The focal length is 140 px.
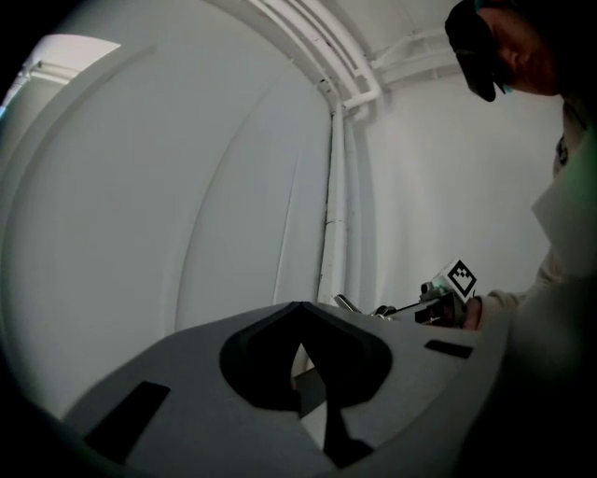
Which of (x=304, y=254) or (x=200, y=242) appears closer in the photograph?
(x=200, y=242)

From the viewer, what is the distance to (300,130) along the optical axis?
61.2cm

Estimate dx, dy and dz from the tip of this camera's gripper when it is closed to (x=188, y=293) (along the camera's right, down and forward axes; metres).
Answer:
(-0.258, 0.074, 0.148)

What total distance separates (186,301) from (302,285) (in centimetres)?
39.2

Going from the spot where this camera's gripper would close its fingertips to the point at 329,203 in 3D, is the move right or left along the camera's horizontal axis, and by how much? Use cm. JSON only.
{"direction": "right", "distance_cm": 14.9}

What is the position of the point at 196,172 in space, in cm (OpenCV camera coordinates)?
(-25.6, -16.2, 28.5)

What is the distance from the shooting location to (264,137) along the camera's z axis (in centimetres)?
44.7

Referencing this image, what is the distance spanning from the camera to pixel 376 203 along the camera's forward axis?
1.015 m

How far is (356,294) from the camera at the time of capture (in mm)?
675

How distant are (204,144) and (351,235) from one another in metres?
0.766

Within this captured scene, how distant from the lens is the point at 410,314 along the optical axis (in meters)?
0.172

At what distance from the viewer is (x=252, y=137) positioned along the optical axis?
408 millimetres

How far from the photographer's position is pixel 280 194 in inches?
19.22

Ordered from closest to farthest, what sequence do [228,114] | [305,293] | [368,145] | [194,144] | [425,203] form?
[194,144] → [228,114] → [305,293] → [425,203] → [368,145]

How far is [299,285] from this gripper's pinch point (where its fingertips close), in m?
0.432

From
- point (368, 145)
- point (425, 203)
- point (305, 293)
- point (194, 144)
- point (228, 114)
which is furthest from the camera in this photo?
point (368, 145)

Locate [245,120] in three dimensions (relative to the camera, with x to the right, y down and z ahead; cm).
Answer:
(-18.5, -40.4, 38.8)

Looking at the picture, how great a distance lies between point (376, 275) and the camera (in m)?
0.878

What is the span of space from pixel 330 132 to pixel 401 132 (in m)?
0.796

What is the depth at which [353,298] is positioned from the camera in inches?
26.36

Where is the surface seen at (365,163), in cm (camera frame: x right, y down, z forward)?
(61.9, -69.4, 116.8)

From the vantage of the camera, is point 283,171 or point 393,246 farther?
point 393,246

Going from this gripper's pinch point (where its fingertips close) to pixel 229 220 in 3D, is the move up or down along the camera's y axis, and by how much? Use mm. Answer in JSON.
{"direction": "up", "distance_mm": 97}

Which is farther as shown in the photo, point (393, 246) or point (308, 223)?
point (393, 246)

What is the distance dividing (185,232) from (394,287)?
1062 mm

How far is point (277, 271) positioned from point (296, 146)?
54.3cm
